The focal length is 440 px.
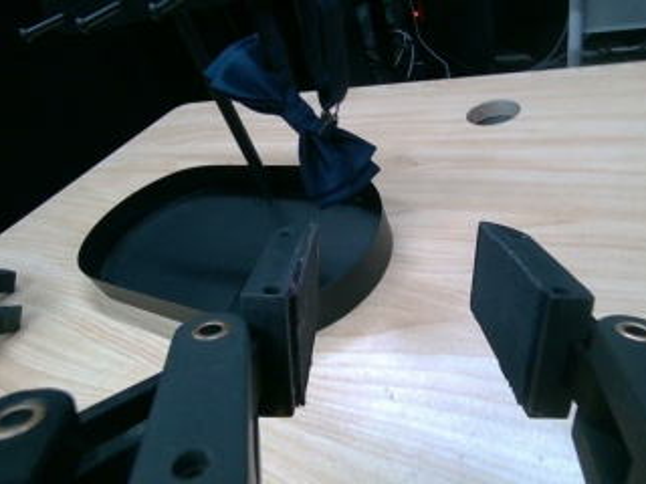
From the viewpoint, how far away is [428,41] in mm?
1852

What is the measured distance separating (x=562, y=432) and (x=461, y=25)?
1.733 metres

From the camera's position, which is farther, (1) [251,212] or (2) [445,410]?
(1) [251,212]

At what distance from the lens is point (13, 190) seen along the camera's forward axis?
1096 millimetres

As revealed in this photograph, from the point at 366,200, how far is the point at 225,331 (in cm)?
28.8

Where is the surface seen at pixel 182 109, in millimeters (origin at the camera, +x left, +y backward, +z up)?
(227, -737, 216)

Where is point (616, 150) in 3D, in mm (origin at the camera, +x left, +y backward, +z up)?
(-216, -303, 68)

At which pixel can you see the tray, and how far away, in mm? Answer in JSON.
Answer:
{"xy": [364, 255], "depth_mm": 268}

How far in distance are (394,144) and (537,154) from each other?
135 millimetres

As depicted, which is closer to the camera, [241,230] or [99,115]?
[241,230]

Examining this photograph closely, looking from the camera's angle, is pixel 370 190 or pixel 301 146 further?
pixel 370 190

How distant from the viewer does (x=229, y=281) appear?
1.128 feet

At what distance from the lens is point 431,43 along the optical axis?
185.5 cm

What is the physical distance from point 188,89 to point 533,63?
139.6cm

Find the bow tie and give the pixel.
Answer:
[324,142]

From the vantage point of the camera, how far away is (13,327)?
38.8 cm

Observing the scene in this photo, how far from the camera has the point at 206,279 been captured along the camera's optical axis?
14.02 inches

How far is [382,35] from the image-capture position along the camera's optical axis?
176.0 centimetres

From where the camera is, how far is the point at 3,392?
0.339 m
